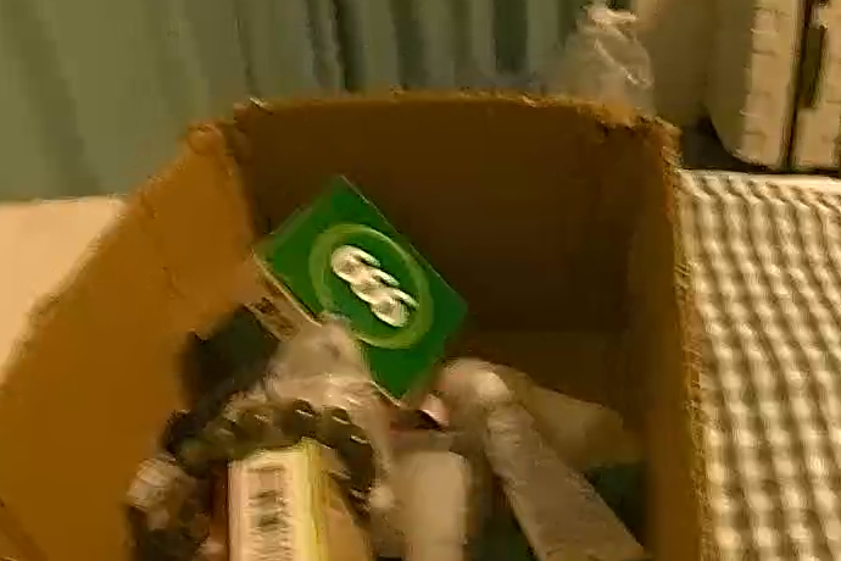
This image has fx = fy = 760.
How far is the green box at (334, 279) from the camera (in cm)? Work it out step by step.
Physical size ≈ 9.0 cm
Endpoints: (283, 225), (428, 378)
Size in pixels = √((428 - 283)² + (378 - 225)²) = 211 px
Distance from the camera = focal length × physical size / size in pixels = 760 × 9.0 / 211 = 32.4 cm
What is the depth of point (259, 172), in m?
0.38
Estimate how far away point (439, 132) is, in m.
0.36
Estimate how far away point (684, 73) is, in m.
1.98
